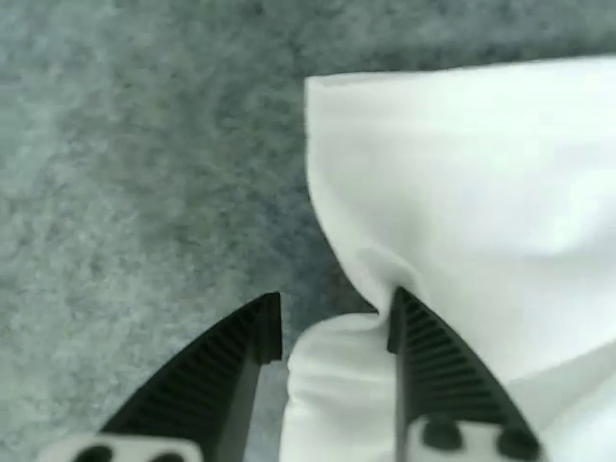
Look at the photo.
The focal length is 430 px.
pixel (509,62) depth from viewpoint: 109 mm
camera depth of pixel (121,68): 118 mm
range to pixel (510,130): 111 mm
